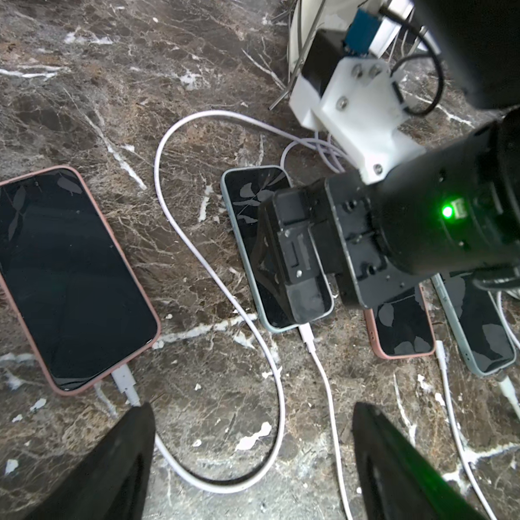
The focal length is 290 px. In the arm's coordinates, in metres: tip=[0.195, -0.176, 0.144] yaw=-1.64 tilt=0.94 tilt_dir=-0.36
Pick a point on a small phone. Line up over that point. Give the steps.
Small phone: pixel (82, 306)
Spot straight below the gripper: (186, 401)
Gap right in the picture ≈ -0.078 m
Gap up in the picture ≈ 0.058 m
Picture right, in the arm's axes = (cos(yaw), sin(yaw)) = (cos(-1.64), sin(-1.64)) = (-0.069, -0.998)
Picture up, in the arm's axes = (-sin(yaw), cos(yaw)) = (0.998, -0.069)
Move = gap right · picture right + gap up · picture up = -0.078 · (-0.069, -0.998) + 0.058 · (0.998, -0.069) = (0.063, 0.074) m
Target = tip + move = (0.195, -0.176) + (0.063, 0.074) = (0.258, -0.102) m
Length of the move = √(0.063² + 0.074²) = 0.097 m
Already lined up (within 0.02 m)? 0.097 ≥ 0.02, so no
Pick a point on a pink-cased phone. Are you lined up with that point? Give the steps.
Pink-cased phone: pixel (64, 392)
Spot straight below the gripper: (186, 401)
Gap right in the picture ≈ -0.077 m
Gap up in the picture ≈ 0.006 m
Picture right, in the arm's axes = (cos(yaw), sin(yaw)) = (cos(-1.64), sin(-1.64)) = (-0.069, -0.998)
Picture up, in the arm's axes = (-sin(yaw), cos(yaw)) = (0.998, -0.069)
Move = gap right · picture right + gap up · picture up = -0.077 · (-0.069, -0.998) + 0.006 · (0.998, -0.069) = (0.011, 0.076) m
Target = tip + move = (0.195, -0.176) + (0.011, 0.076) = (0.206, -0.100) m
Length of the move = √(0.011² + 0.076²) = 0.077 m
Lined up (within 0.02 m)? 0.077 ≥ 0.02, so no
